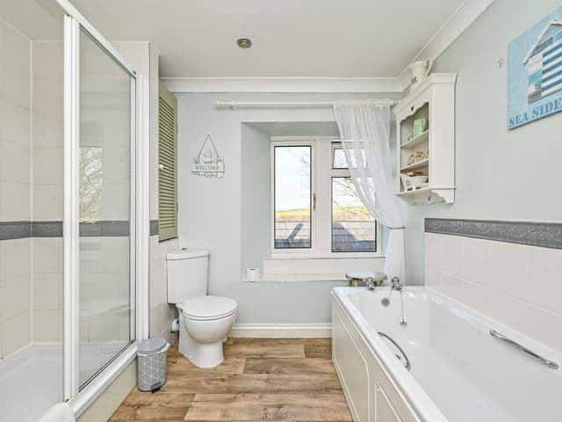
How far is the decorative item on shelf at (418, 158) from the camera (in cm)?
210.3
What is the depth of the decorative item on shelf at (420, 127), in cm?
199.2
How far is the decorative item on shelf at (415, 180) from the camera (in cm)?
207.4
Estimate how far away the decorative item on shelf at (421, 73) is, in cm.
202.3
